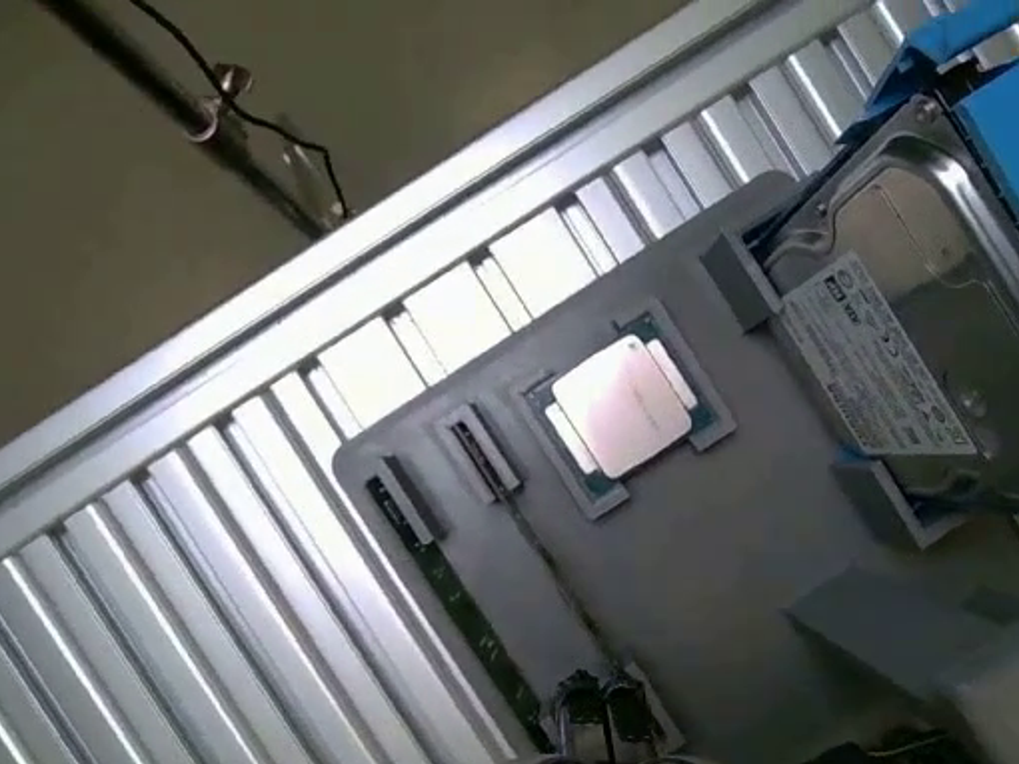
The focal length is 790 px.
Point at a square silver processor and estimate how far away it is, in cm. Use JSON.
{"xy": [620, 399], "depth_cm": 28.4}
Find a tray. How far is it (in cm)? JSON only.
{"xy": [740, 539], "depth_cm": 29.9}
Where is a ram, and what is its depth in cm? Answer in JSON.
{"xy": [466, 603], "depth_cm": 29.3}
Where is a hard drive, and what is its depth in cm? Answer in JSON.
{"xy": [962, 369], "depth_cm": 18.6}
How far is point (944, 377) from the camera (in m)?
0.20
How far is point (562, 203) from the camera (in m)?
0.30
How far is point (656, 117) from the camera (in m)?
0.30
